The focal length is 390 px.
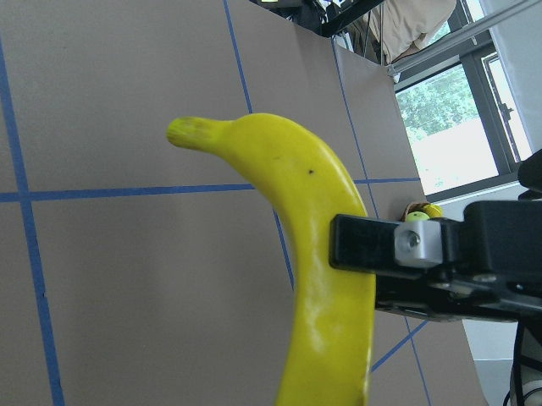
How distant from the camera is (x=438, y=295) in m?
0.174

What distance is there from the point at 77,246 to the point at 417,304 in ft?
1.229

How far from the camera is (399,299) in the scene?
17.8cm

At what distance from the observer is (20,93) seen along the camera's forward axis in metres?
0.425

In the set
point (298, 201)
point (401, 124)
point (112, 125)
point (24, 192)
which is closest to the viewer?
point (298, 201)

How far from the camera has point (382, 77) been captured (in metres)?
1.280

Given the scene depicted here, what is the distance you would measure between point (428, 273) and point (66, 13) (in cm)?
53.5

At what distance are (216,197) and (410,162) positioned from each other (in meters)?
0.867

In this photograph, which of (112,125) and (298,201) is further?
(112,125)

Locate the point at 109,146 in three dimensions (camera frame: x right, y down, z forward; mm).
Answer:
(-200, -72, 489)

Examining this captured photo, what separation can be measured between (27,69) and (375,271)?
0.457m

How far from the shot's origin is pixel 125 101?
52.3 centimetres

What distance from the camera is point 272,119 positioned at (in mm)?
191

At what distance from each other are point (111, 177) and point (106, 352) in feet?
0.663

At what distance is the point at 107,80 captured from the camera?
0.510m

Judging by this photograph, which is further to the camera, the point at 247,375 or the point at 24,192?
the point at 247,375

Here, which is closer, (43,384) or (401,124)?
(43,384)

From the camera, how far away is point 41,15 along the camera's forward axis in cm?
46.5

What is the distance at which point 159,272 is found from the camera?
49.7 centimetres

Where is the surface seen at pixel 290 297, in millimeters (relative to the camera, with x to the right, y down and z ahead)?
(33, 159, 671)

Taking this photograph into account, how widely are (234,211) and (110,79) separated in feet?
0.843

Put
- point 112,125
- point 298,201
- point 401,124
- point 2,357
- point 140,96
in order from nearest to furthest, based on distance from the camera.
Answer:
point 298,201, point 2,357, point 112,125, point 140,96, point 401,124

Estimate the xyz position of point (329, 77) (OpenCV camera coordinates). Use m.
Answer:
(0.150, -0.323, 0.999)
